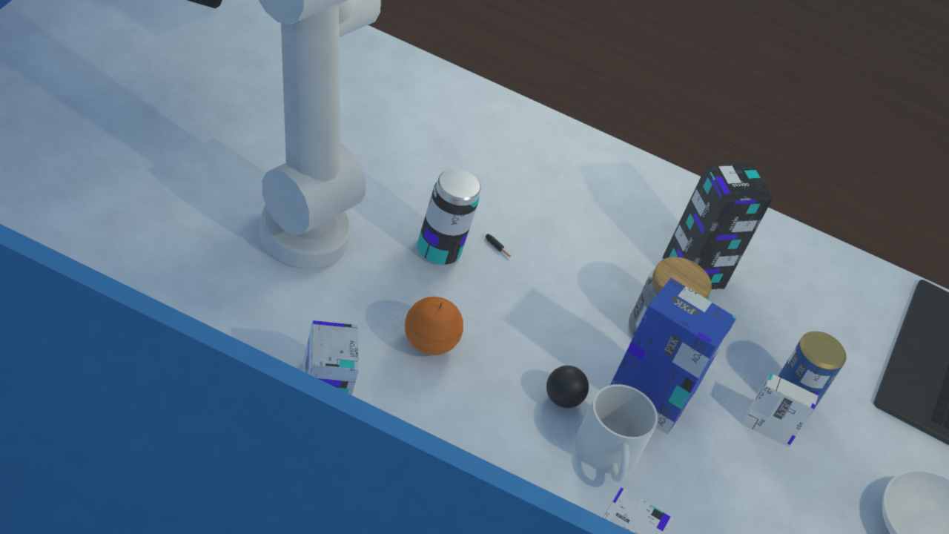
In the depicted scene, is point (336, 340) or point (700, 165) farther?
point (700, 165)

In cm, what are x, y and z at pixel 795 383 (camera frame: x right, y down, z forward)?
(43.6, 15.7, 195.2)

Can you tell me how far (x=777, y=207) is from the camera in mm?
3381

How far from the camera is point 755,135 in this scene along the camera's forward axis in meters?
3.550

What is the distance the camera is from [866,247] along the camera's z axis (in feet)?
11.014

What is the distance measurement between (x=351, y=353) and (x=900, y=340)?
2.844ft

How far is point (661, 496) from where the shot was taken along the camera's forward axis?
185.5 centimetres

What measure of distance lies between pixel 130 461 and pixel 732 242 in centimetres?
99.2

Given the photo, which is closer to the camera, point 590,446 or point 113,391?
point 113,391

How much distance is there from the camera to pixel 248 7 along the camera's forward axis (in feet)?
7.674

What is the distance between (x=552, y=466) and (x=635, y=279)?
0.383 metres

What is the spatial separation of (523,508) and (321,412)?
19.2cm

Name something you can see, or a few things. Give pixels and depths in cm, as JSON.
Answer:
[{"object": "can", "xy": [815, 363], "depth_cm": 191.6}, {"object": "plug", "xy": [497, 244], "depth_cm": 208.7}]

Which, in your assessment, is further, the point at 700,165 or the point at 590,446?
the point at 700,165

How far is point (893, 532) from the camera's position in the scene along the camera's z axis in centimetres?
185.7

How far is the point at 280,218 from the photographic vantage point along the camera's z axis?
1.943 metres

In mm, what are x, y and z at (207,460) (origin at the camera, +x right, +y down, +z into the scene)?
(-251, 182, 1353)

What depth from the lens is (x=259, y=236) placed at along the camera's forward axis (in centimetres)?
199.2
